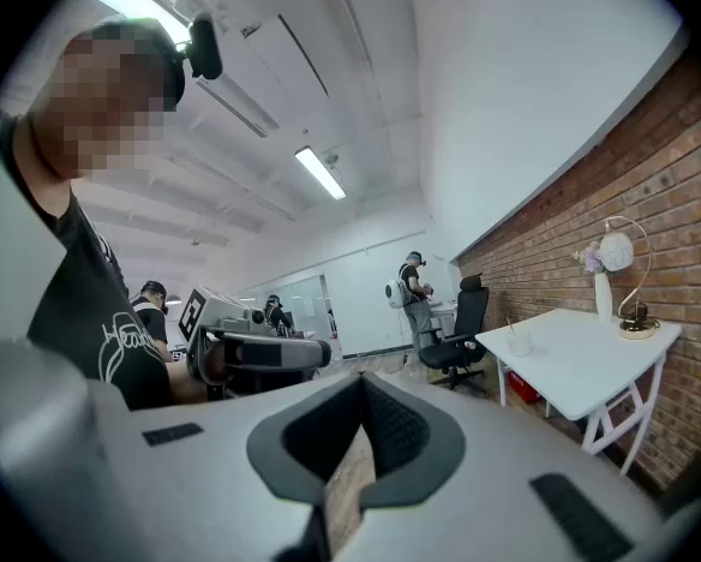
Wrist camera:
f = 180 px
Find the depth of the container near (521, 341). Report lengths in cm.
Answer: 51.4 centimetres
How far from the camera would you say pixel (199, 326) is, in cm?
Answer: 15.8 centimetres
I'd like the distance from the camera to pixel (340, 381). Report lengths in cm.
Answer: 9.2 centimetres
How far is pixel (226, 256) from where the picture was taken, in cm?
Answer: 485.9 centimetres
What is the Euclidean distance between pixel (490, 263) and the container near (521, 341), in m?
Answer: 1.505 metres
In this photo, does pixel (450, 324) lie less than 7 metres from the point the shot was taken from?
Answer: yes
